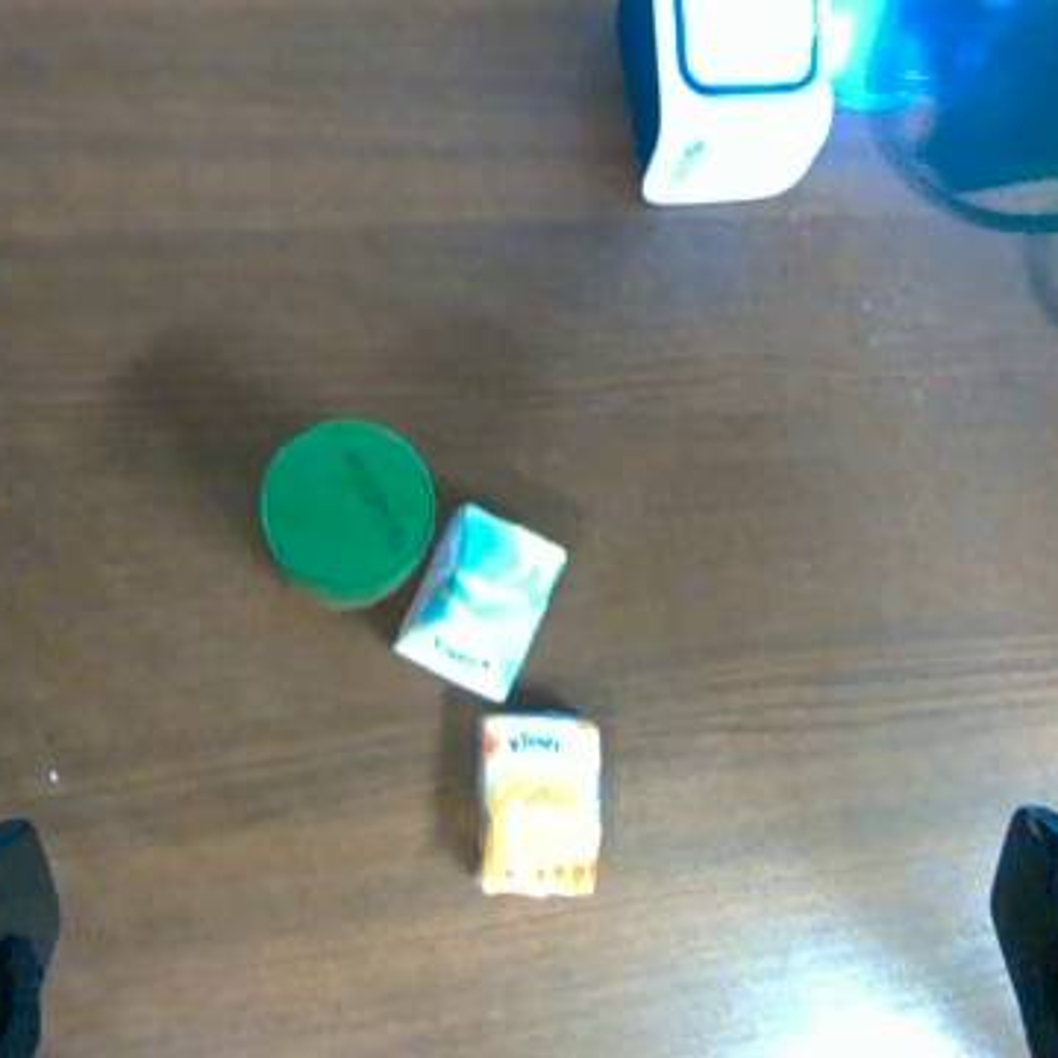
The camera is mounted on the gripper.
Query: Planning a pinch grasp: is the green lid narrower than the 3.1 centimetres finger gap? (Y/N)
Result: N
